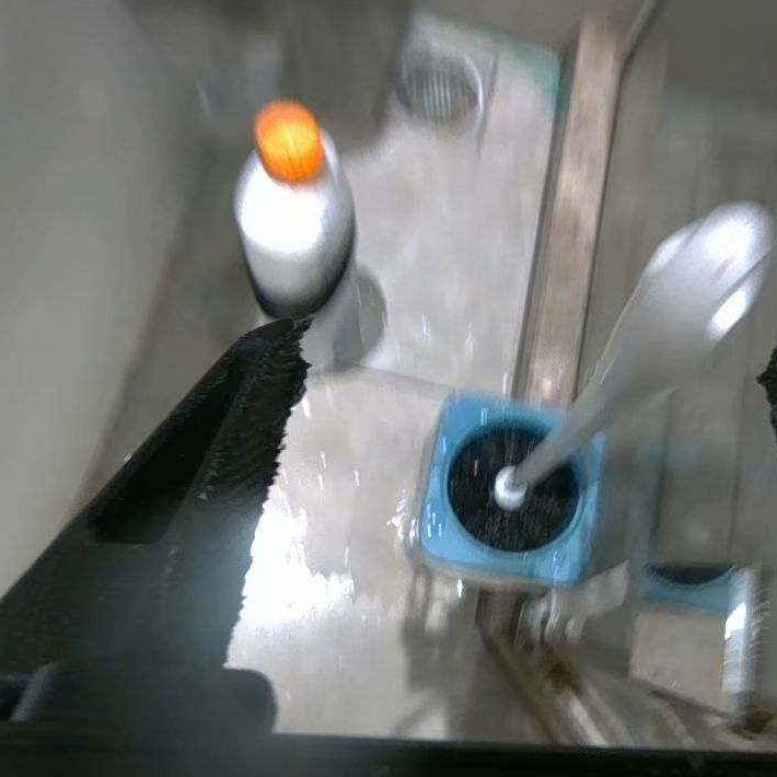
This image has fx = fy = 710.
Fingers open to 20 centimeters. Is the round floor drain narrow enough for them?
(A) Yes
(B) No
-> (A) Yes
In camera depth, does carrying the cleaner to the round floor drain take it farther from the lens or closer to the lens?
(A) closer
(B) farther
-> (B) farther
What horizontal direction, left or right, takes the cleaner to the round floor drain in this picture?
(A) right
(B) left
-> (A) right
